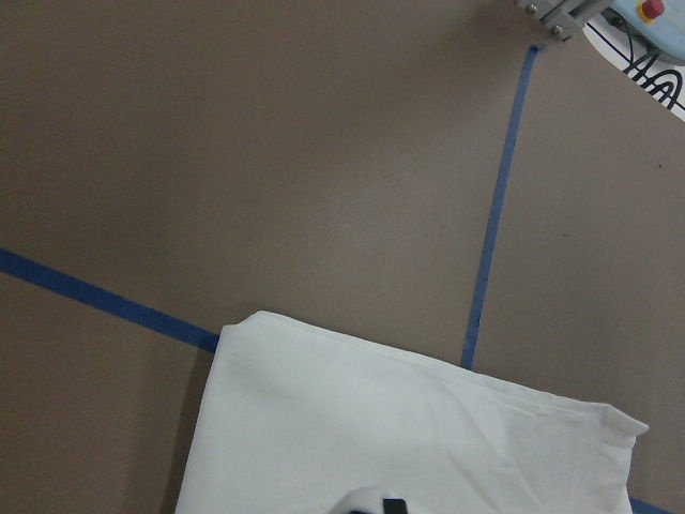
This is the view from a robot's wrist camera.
viewer distance to the spot at pixel (x=297, y=449) ... 11.0 inches
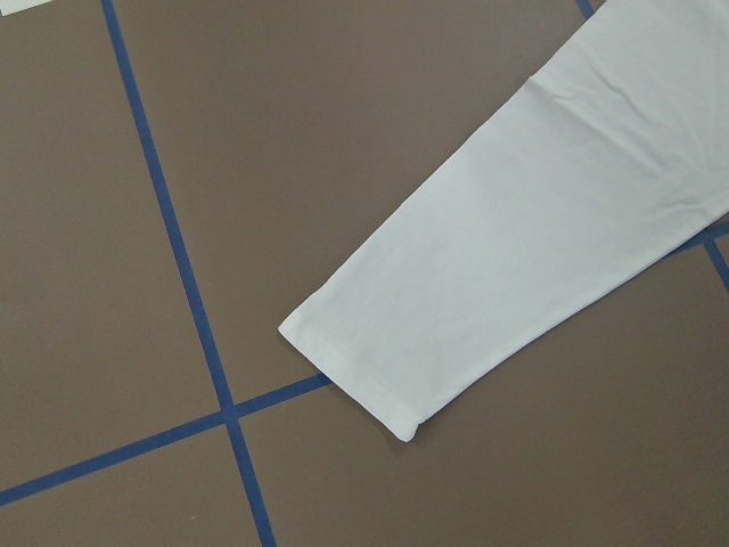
viewer distance to the spot at pixel (x=41, y=83) ... 18.0 inches
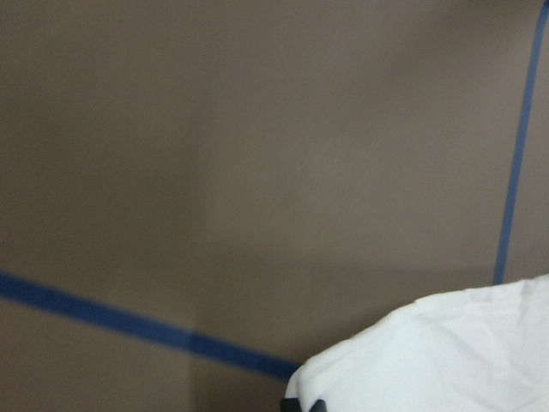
viewer distance to the spot at pixel (x=70, y=203) ... 7.4 inches
